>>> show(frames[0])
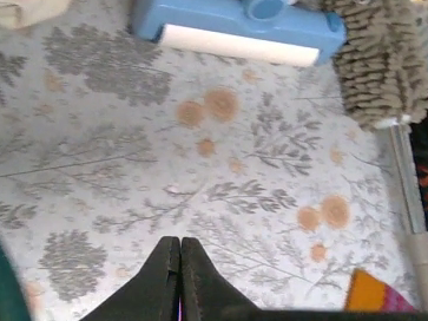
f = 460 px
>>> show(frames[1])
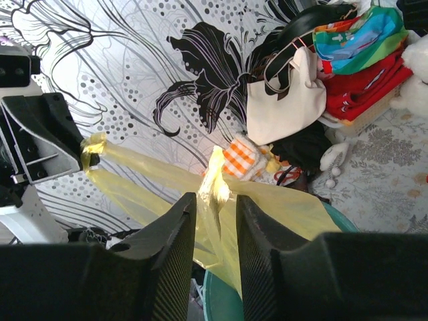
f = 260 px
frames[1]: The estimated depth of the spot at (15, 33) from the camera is 0.576 m.
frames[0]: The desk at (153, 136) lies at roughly 0.458 m from the camera.
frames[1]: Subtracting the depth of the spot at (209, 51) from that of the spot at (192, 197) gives -0.648 m.
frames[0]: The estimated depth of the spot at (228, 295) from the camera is 0.092 m.
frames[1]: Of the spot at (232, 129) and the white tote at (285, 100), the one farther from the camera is the spot at (232, 129).
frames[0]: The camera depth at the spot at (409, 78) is 0.545 m.
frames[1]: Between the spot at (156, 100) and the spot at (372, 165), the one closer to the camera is the spot at (372, 165).
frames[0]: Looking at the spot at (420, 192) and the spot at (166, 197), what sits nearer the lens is the spot at (166, 197).
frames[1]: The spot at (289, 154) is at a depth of 0.740 m.
